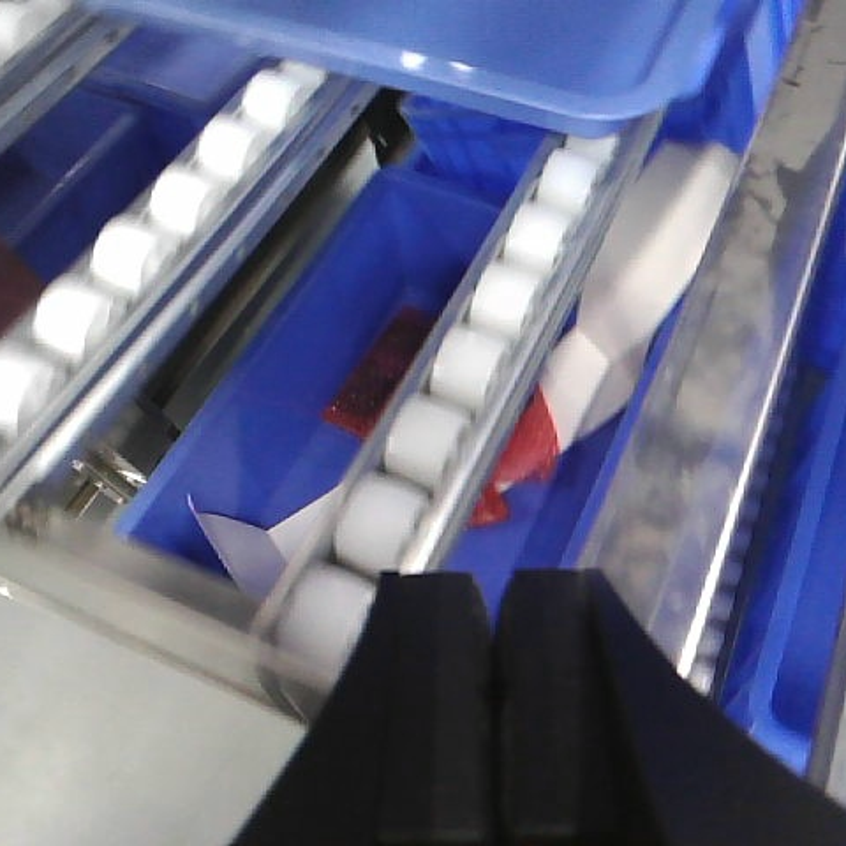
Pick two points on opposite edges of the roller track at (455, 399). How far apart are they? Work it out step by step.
Actual span ≈ 4.5 cm
Endpoints: (408, 371), (508, 431)
Apparent span = sqrt((508 - 408)^2 + (431 - 371)^2) = 117 px
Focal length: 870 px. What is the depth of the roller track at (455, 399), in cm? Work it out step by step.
Distance = focal length * actual span / apparent span = 870 * 4.5 / 117 = 33.5 cm
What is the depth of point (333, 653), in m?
0.281
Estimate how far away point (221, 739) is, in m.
1.051
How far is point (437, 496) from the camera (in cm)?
29.4
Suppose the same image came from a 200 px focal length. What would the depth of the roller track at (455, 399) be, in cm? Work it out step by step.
Distance = focal length * actual span / apparent span = 200 * 4.5 / 117 = 7.7 cm
